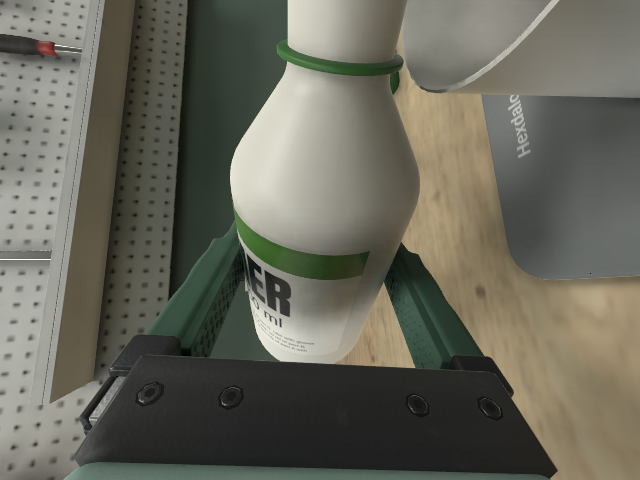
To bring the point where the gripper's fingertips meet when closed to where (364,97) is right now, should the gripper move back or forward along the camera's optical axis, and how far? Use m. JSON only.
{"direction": "back", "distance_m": 0.096}

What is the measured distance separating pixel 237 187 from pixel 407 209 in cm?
5.6

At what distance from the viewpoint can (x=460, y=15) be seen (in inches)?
3.96

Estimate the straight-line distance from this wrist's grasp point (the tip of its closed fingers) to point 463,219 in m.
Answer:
0.118

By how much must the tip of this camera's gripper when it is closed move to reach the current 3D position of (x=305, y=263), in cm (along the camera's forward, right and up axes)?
(-8.0, -0.2, -1.5)

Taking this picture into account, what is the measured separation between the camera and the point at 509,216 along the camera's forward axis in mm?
150

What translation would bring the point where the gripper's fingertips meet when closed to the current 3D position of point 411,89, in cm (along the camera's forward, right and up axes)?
(10.8, 9.5, 14.6)

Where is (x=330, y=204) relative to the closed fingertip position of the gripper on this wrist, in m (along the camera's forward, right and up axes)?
(-0.092, 0.005, 0.003)

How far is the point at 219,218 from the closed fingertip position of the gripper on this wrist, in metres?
0.436

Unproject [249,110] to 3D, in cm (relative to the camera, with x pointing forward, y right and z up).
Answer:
(61.5, -16.0, 29.4)

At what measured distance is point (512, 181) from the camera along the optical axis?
0.149 m

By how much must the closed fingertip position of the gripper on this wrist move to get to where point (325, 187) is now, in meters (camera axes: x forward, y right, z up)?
(-0.093, 0.004, 0.007)

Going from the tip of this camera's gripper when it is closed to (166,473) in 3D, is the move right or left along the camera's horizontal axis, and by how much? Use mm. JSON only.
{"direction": "left", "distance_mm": 21}

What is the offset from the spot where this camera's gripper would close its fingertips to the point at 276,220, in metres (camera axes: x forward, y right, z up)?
(-0.087, -0.011, -0.001)

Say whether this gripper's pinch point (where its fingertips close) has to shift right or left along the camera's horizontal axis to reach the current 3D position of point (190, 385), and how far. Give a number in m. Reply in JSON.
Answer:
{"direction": "left", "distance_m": 0.023}

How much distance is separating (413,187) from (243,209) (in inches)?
2.21

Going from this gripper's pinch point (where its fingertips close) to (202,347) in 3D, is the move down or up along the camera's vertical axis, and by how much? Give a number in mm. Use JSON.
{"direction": "down", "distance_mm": 40}

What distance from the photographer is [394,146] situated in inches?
3.17

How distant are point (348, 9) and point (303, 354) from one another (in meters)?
0.138

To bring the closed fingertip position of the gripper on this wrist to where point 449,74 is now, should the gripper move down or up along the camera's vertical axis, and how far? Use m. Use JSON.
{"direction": "up", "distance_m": 0.051}
